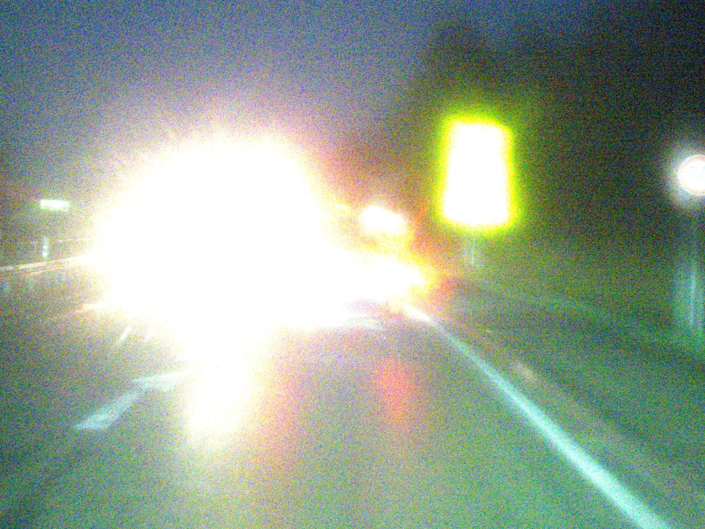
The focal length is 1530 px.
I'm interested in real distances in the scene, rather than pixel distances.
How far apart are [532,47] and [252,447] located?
4678 centimetres

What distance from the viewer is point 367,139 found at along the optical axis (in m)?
56.4

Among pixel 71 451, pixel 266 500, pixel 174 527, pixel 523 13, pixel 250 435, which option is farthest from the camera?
pixel 523 13

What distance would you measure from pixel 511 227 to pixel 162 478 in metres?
47.5

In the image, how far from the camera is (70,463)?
9.85m

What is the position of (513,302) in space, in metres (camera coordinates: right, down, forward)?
(5.92, 1.38, 56.27)

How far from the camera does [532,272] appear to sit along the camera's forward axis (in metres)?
56.2

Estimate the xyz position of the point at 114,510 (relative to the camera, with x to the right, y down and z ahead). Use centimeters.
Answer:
(-131, 135, 846)

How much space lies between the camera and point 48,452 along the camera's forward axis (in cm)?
1034

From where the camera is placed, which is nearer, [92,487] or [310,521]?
[310,521]

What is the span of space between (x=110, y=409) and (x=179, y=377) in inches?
116

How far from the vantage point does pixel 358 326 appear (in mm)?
19240

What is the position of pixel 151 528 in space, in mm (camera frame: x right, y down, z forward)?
(-1037, 1352, 7914)

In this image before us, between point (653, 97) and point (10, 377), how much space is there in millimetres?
10674

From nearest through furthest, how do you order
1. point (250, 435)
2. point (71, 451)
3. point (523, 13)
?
point (71, 451), point (250, 435), point (523, 13)

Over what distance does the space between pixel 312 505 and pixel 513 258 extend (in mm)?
48292

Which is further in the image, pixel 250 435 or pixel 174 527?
pixel 250 435

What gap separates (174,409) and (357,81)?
4376 cm

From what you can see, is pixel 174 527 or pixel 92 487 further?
pixel 92 487

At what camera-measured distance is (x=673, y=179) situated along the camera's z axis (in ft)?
73.5

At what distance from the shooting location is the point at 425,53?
184ft

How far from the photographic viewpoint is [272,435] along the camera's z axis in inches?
445

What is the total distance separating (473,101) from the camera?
56177 mm
